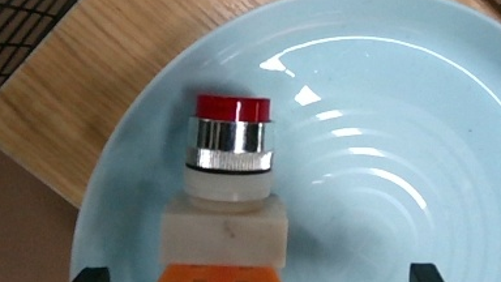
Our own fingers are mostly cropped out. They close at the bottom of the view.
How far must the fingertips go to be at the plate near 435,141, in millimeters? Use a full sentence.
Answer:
Right now, the plate near 435,141 is 76 mm from the gripper tips.
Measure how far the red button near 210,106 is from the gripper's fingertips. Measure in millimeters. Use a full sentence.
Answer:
From the fingertips, the distance to the red button near 210,106 comes to 59 mm.
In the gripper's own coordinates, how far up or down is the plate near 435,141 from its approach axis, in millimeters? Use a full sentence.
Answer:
For the arm to point straight at the plate near 435,141, its up/down shift in the gripper's own frame is 40 mm up.
